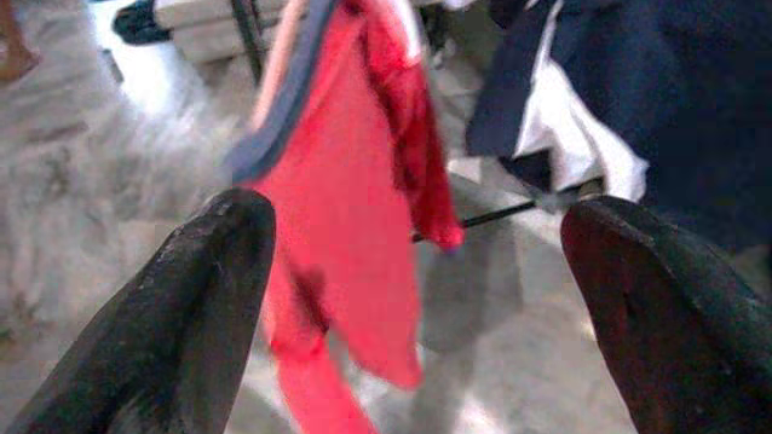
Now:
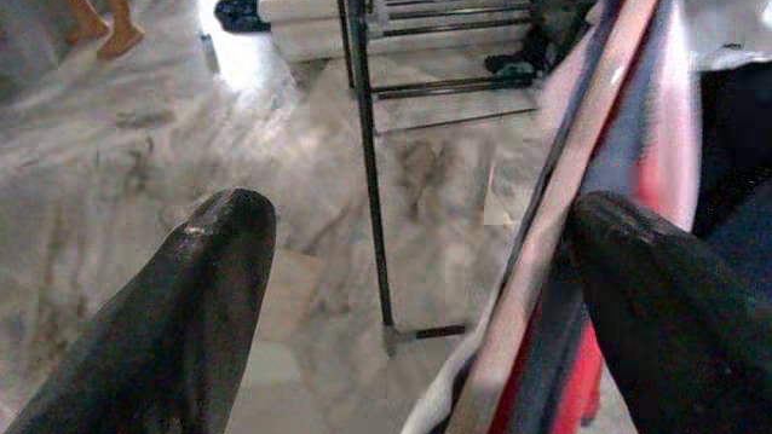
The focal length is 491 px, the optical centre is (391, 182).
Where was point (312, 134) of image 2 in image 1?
[225, 123]
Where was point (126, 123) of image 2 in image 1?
[38, 138]
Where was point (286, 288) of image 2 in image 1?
hidden
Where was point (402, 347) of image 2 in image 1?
hidden
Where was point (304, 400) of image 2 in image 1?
hidden
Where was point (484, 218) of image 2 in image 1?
hidden
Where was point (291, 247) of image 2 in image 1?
hidden
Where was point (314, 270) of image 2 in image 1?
hidden
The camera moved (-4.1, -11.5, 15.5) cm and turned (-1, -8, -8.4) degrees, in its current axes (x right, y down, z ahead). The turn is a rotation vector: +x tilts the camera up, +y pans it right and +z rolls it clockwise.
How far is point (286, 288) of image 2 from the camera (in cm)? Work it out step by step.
Same point in image 1: hidden, so can't triangulate
Depth by eye ≈ 90.4 cm
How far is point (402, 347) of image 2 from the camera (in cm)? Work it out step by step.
Same point in image 1: hidden, so can't triangulate
Depth by eye ≈ 81.6 cm
